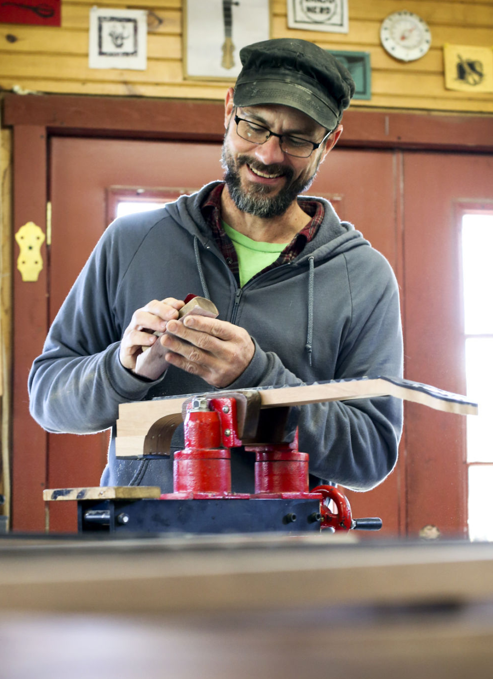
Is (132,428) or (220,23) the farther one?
(220,23)

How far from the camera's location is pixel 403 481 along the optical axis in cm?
328

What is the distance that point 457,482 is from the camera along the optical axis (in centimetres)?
332

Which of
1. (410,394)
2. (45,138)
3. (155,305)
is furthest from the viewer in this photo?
(45,138)

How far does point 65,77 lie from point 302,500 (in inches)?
98.8

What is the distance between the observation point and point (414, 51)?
342 cm

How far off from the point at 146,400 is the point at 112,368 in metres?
0.16

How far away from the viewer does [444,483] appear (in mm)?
3312

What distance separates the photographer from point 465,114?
3457 mm

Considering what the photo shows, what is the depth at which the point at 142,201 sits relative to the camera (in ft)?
10.8

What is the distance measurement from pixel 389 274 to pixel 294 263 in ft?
0.71

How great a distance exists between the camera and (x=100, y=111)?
320 cm

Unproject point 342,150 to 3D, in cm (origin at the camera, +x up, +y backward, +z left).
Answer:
(72, -339, -37)

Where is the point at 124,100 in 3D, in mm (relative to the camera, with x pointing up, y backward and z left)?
(875, -3229, 447)

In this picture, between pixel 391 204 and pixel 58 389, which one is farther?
pixel 391 204

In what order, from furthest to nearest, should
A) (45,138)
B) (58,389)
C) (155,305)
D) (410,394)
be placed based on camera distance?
(45,138)
(58,389)
(155,305)
(410,394)

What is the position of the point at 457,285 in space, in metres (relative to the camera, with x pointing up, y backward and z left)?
(0.21, -3.41, -0.81)

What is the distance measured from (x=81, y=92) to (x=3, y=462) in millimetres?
1355

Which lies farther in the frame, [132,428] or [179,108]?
[179,108]

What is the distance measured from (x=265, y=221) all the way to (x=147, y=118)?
165 centimetres

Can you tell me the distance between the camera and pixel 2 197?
10.4 feet

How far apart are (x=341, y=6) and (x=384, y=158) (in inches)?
23.9

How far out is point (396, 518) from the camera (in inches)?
128
